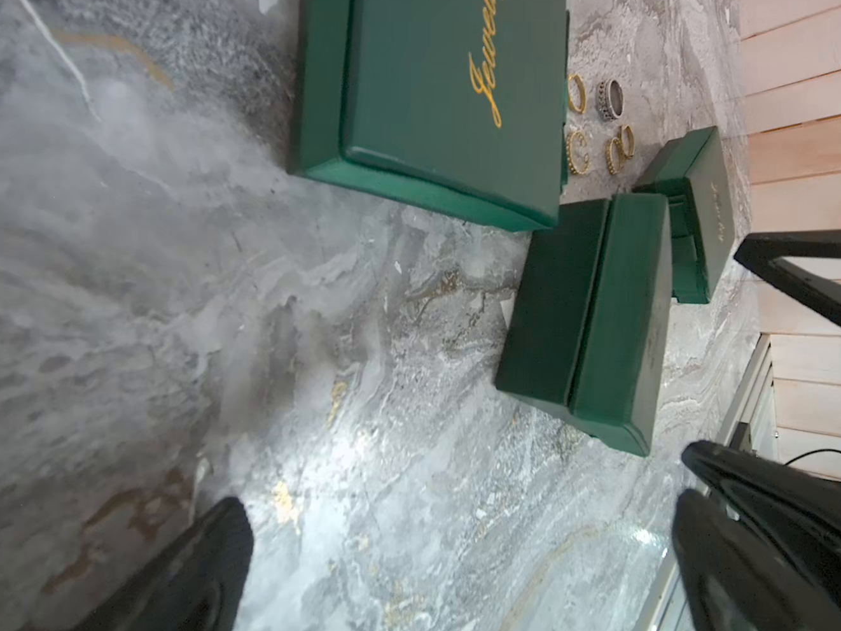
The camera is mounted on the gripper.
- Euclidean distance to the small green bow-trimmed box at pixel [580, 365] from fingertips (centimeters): 7.7
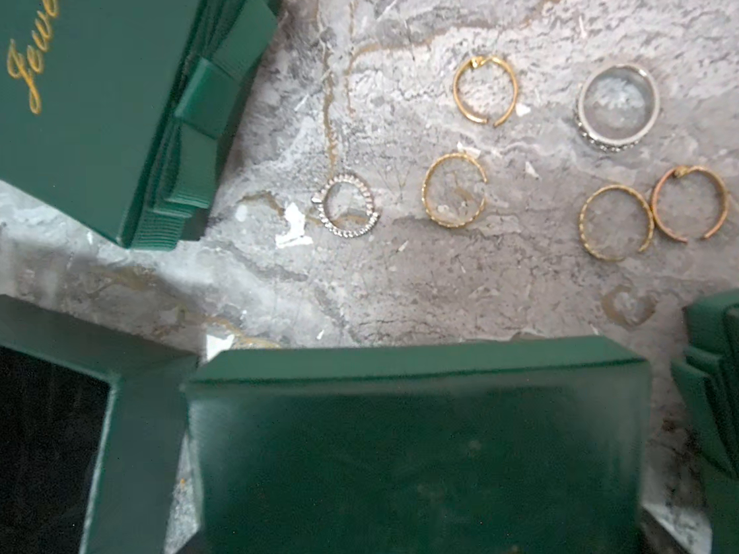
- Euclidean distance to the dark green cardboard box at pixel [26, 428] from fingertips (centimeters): 15.3
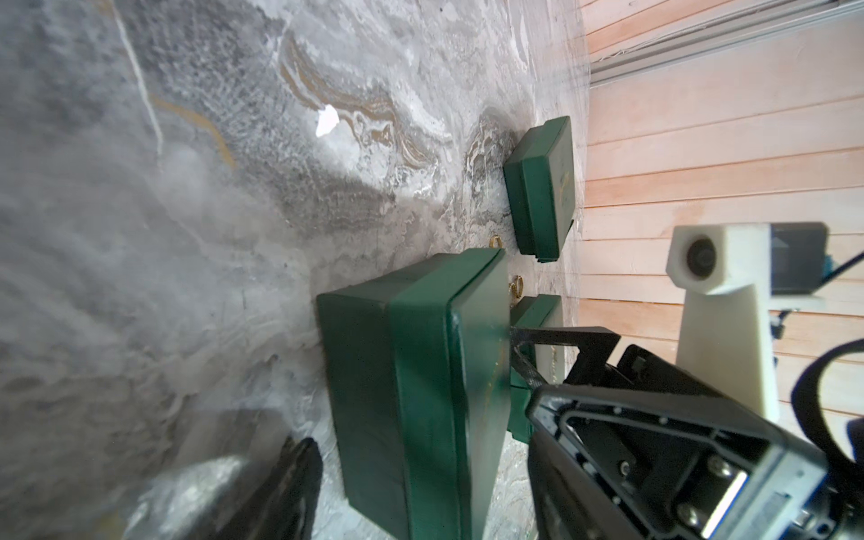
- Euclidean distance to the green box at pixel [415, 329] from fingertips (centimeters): 4.1
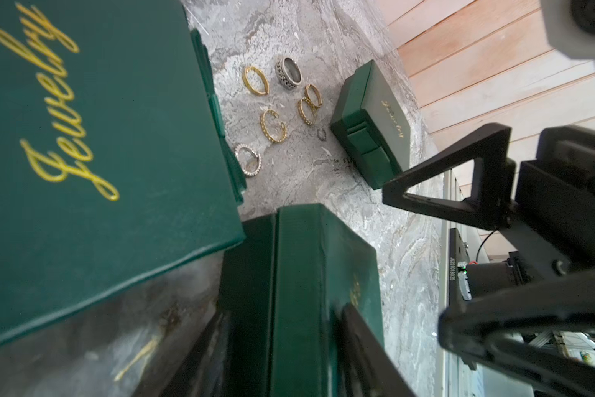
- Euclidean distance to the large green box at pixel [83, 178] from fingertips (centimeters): 7.7
